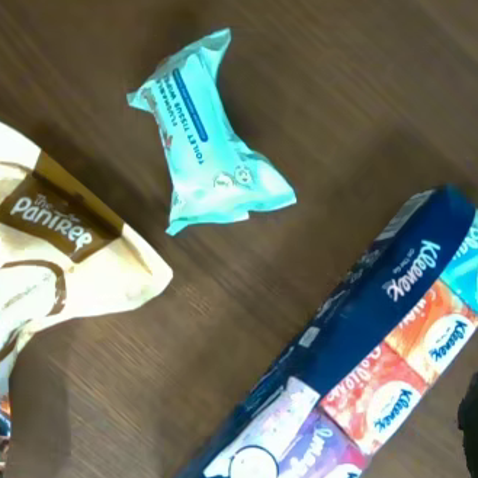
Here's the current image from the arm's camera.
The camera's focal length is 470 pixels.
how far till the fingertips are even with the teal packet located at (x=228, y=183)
19.9 cm.
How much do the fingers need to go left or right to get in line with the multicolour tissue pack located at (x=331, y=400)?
Should be 5.6 cm to the right.
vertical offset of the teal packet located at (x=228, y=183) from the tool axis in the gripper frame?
It's 2.6 cm down.
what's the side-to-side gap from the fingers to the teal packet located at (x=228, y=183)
0.3 cm to the left, more or less.
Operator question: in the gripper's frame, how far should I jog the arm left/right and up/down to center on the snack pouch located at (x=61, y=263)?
Move the gripper 9.9 cm to the left and 6.3 cm down.
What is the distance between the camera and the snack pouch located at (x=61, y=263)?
It's about 27.1 cm away.
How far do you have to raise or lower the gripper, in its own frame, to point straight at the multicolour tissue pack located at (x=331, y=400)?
It's 13.1 cm down.
